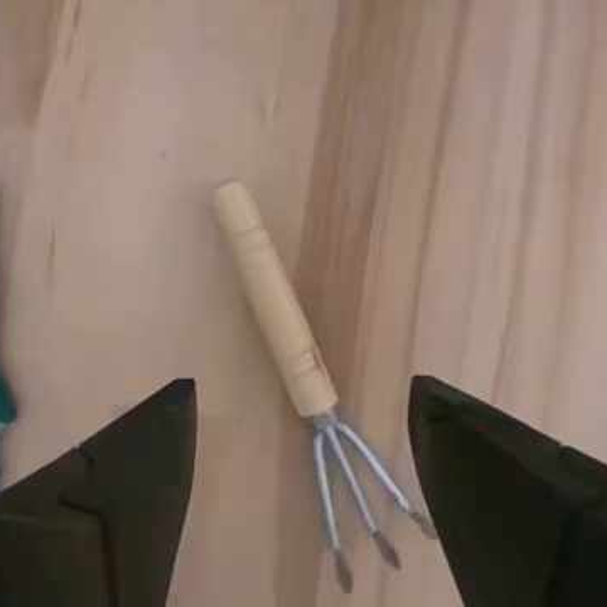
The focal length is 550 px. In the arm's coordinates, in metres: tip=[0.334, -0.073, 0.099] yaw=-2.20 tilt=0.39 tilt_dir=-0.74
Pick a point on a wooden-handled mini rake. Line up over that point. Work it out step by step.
Wooden-handled mini rake: at (268, 292)
Spot straight below the gripper: (271, 363)
Gap right in the picture ≈ -0.002 m
Gap up in the picture ≈ 0.027 m
Picture right, in the arm's axes = (cos(yaw), sin(yaw)) = (cos(-2.20), sin(-2.20)) = (-0.589, -0.808)
Picture up, in the arm's axes = (-sin(yaw), cos(yaw)) = (0.808, -0.589)
Move = gap right × picture right + gap up × picture up = -0.002 × (-0.589, -0.808) + 0.027 × (0.808, -0.589) = (0.023, -0.014) m
Target = tip + move = (0.334, -0.073) + (0.023, -0.014) = (0.357, -0.087) m
Length of the move = √(0.023² + (-0.014)²) = 0.027 m
Lined up before the move (within 0.02 m)? 0.027 ≥ 0.02, so no
